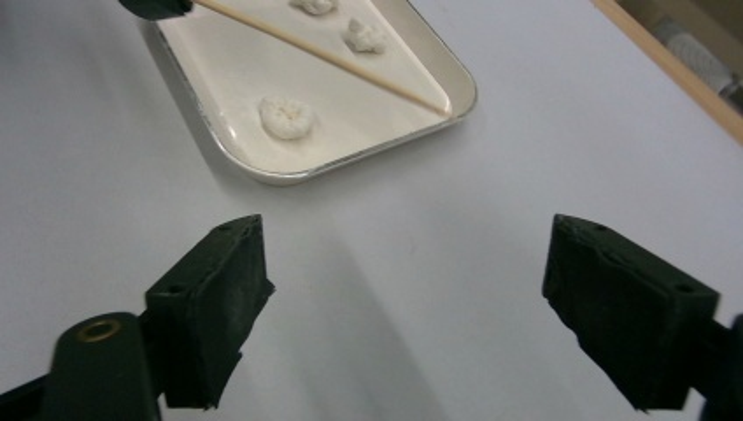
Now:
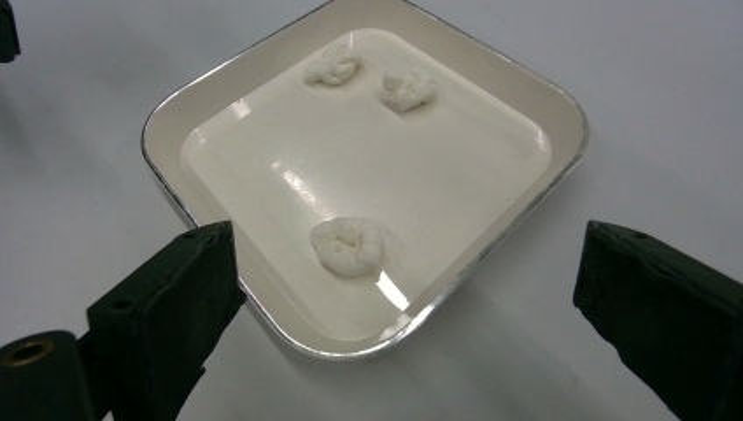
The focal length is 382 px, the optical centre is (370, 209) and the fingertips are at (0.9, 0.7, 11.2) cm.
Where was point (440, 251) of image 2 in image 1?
[351, 146]
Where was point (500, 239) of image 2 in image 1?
[394, 141]
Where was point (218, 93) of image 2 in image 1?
out of view
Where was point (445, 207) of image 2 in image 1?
[364, 121]
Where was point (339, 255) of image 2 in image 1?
[278, 118]
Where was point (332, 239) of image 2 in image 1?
[276, 108]
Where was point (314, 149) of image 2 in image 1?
[281, 51]
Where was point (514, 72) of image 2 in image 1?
[445, 56]
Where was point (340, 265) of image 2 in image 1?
[276, 126]
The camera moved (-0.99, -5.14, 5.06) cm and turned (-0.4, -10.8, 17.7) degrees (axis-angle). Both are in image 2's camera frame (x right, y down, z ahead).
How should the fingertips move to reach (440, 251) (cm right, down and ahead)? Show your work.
Same point in image 1: (351, 146)
Lens distortion: small
Without the rotation = (351, 146) rotated by (0.4, 10.8, -17.7) degrees = (403, 141)
Shift in y = 141 − 251 = -110 px
Pixels from centre = 141 − 209 = -68 px
Depth = (focal length × move down − pixels from centre × move ahead) / shift = (382 × (-5.14) − (-68) × 5.06) / (-110) = (-1963.48 − (-344.08)) / (-110) = -1619.4 / (-110) = 14.7 cm
Right of the camera = (x − centre x) × depth / focal length = (440 − 370) × 14.7 / 382 = 2.7 cm
Down from the camera = (y − centre y) × depth / focal length = (251 − 209) × 14.7 / 382 = 1.6 cm
From the fingertips = (right, down, depth) − fingertips = (2.7, 1.6, 14.7) − (0.9, 0.7, 11.2) = (1.8, 0.9, 3.5) cm
Between the fingers? no
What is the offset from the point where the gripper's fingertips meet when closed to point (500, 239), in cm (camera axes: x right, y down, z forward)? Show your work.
Same point in image 1: (394, 141)
Lens distortion: small
Without the rotation = (394, 141) rotated by (0.4, 10.8, -17.7) degrees = (444, 121)
Shift in y = 121 − 239 = -118 px
Pixels from centre = 121 − 209 = -88 px
Depth = (focal length × move down − pixels from centre × move ahead) / shift = (382 × (-5.14) − (-88) × 5.06) / (-118) = (-1963.48 − (-445.28)) / (-118) = -1518.2 / (-118) = 12.9 cm
Right of the camera = (x − centre x) × depth / focal length = (500 − 370) × 12.9 / 382 = 4.4 cm
Down from the camera = (y − centre y) × depth / focal length = (239 − 209) × 12.9 / 382 = 1.0 cm
From the fingertips = (right, down, depth) − fingertips = (4.4, 1.0, 12.9) − (0.9, 0.7, 11.2) = (3.5, 0.3, 1.7) cm
Between the fingers? maybe
